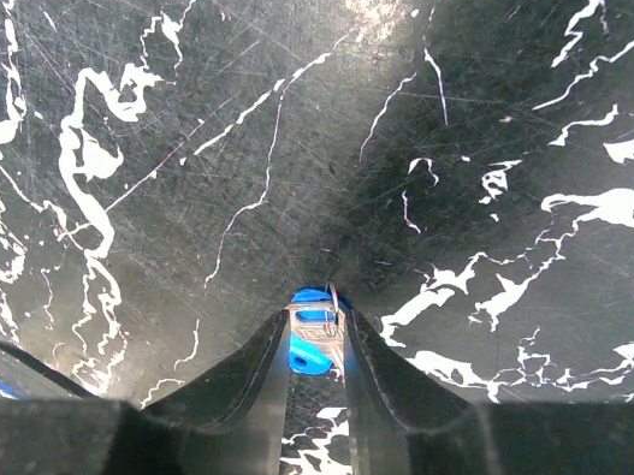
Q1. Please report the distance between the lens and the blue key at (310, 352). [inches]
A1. Depth: 7.0 inches.

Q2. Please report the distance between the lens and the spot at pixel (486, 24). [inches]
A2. Depth: 3.7 inches.

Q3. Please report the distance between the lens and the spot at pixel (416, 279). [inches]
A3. Depth: 5.5 inches.

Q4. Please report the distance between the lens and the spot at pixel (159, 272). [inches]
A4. Depth: 7.3 inches.

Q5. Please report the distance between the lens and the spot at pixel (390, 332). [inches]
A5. Depth: 6.2 inches.

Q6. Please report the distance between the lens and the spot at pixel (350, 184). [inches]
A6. Depth: 5.0 inches.

